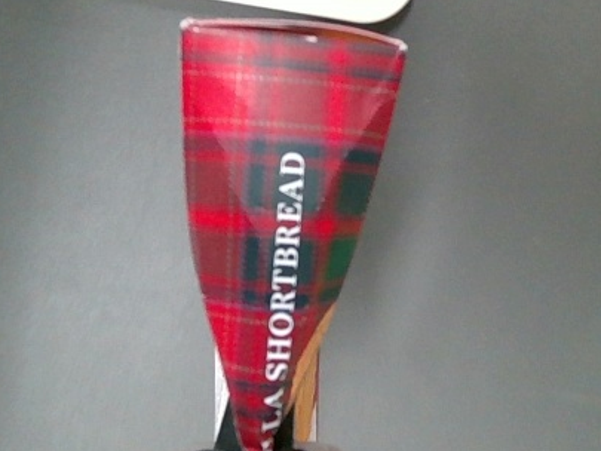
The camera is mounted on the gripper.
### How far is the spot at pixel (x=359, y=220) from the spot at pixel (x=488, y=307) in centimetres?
33.6 cm

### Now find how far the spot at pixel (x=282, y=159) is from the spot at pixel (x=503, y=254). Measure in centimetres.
34.4 cm

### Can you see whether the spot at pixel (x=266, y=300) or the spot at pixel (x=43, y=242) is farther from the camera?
The spot at pixel (x=43, y=242)

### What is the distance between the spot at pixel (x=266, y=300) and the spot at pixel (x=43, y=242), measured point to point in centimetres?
32.1 cm

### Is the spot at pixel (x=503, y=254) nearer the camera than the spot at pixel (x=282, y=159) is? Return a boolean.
False

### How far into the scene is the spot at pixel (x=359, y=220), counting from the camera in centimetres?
11.0 cm

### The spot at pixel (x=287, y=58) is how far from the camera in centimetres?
9.8 cm

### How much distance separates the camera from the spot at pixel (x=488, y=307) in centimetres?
41.6 cm

